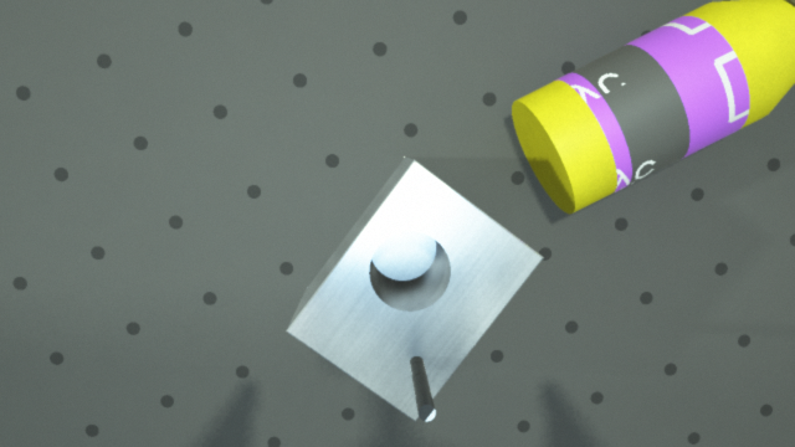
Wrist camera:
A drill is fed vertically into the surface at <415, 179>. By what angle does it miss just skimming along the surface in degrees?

90°

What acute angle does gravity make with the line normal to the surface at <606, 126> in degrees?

8°

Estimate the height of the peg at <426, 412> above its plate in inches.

1.3 inches

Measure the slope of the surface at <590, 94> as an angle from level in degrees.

38°

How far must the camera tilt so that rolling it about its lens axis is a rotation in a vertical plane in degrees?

82°

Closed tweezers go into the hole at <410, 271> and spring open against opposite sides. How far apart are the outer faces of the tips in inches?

0.9 inches

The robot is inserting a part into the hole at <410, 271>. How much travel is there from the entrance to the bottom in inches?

1.6 inches

